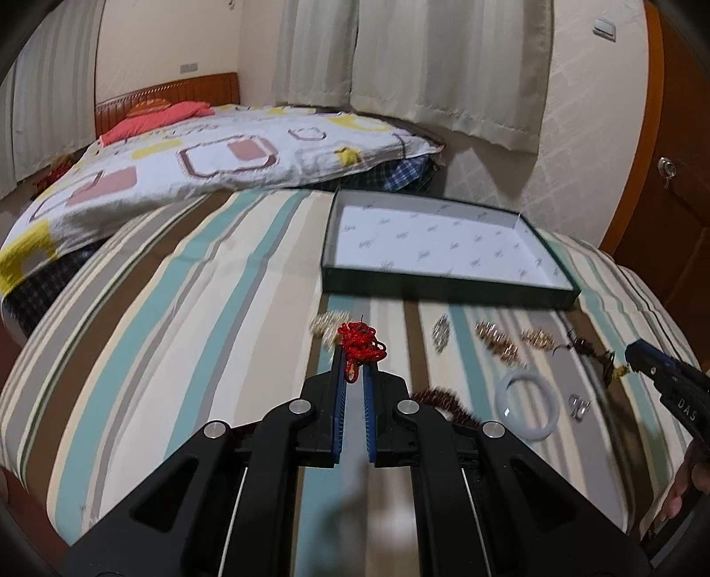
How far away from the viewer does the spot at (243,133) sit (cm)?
About 71.2 centimeters.
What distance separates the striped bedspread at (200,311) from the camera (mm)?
Close to 238 millimeters.
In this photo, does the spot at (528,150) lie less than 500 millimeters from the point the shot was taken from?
No.
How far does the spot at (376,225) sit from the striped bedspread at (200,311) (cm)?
Around 26.6 centimeters.
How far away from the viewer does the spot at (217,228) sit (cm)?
36.0 centimeters.
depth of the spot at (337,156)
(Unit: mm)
Maybe 723 millimeters.
